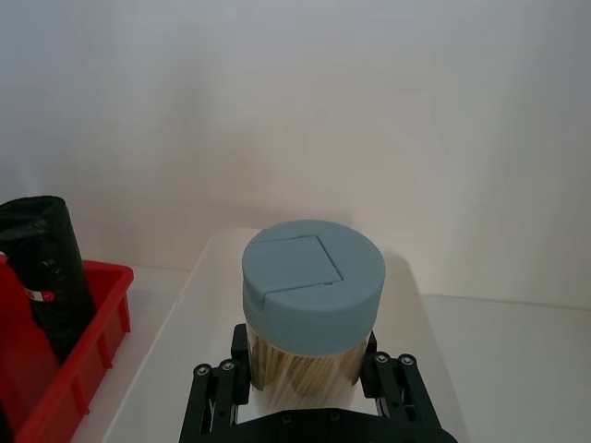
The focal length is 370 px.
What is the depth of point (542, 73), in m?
0.36
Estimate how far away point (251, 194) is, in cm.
43.4
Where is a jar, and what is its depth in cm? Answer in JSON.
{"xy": [315, 274], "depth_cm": 11.1}
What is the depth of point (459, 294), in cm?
50.1
